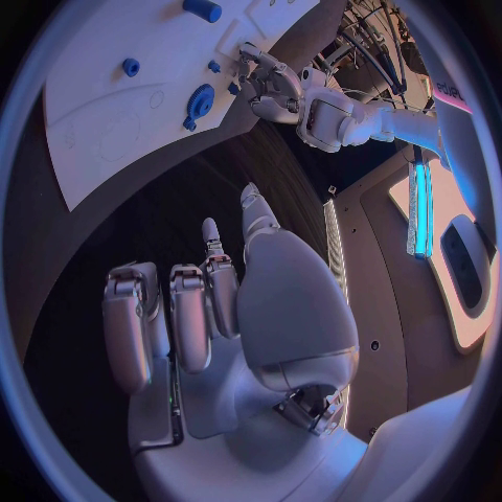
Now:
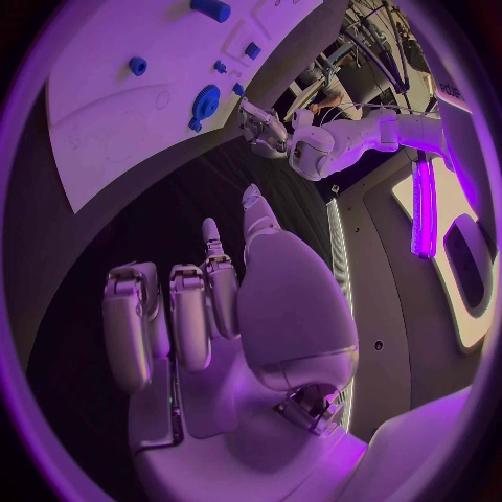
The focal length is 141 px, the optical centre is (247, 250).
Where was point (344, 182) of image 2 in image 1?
[341, 183]
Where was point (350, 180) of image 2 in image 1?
[347, 181]
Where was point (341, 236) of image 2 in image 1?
[338, 238]
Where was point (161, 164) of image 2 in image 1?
[156, 163]
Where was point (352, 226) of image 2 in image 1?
[349, 227]
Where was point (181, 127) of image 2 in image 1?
[176, 126]
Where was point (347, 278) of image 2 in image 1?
[344, 282]
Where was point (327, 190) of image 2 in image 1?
[324, 191]
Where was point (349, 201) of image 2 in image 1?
[346, 202]
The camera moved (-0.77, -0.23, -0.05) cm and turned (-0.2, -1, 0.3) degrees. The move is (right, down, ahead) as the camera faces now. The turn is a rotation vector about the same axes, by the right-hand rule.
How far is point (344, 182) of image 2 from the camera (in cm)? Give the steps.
Match in image 1: (341, 183)
Lens distortion: too large to triangulate
Estimated depth ≈ 207.1 cm
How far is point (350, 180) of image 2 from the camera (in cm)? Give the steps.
Match in image 1: (347, 181)
Lens distortion: too large to triangulate
Estimated depth ≈ 202.3 cm
